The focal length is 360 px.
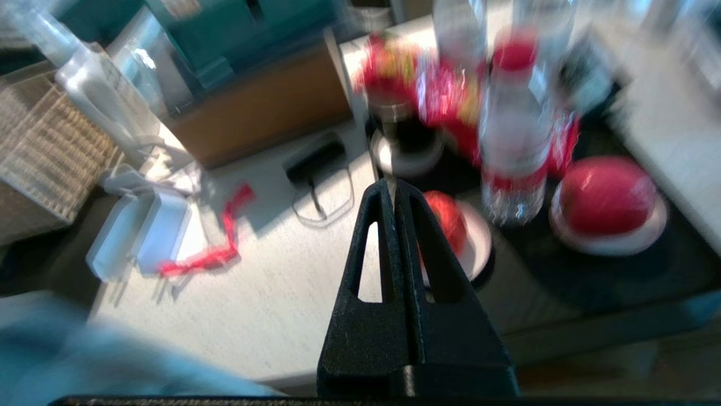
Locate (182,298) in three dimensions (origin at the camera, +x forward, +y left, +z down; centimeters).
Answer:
(46.9, 23.4, 12.1)

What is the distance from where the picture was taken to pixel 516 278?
37.8 cm

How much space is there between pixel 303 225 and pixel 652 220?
395 millimetres

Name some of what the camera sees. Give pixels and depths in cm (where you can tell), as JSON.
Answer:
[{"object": "wicker basket", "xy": [39, 147]}, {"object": "red label", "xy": [515, 181]}, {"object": "black charger", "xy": [315, 160], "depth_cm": 54.3}, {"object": "red ribbon scrap", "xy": [217, 248]}]

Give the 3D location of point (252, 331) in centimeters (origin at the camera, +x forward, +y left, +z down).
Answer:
(41.4, 12.6, 14.5)

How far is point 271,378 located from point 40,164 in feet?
1.825

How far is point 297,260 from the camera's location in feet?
1.501

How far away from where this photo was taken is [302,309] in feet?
1.366

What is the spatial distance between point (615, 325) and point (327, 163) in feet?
1.308

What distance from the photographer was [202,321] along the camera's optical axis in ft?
1.440

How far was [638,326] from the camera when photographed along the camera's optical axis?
0.333 meters

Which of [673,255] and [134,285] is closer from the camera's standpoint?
[673,255]

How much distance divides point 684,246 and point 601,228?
93 millimetres

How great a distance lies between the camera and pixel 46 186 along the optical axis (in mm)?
605

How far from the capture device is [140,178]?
1.980 feet

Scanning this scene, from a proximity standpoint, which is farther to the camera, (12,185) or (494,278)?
(12,185)

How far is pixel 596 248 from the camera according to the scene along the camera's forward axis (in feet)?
1.192
